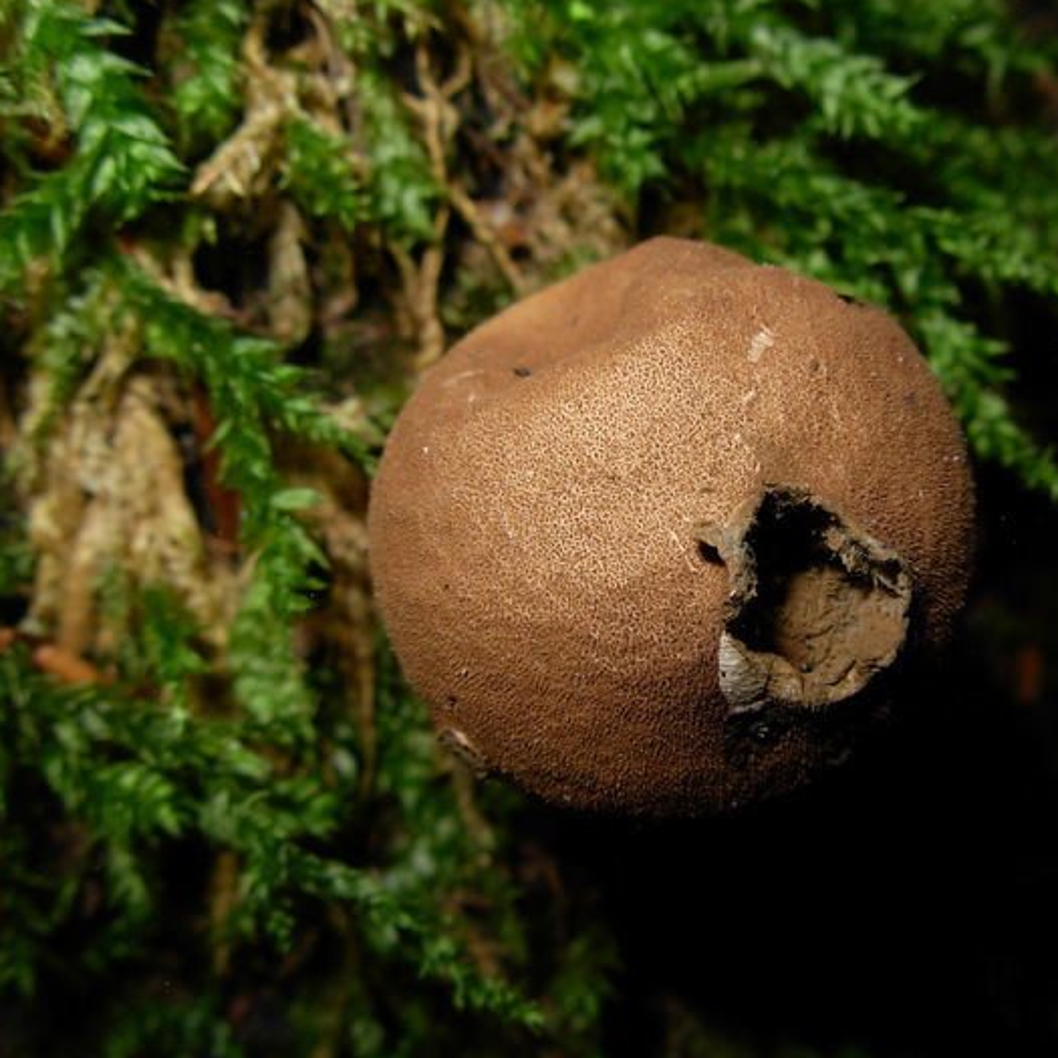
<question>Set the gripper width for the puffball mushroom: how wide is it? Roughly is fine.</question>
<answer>3 cm.</answer>
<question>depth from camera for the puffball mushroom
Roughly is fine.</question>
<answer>5 cm.</answer>
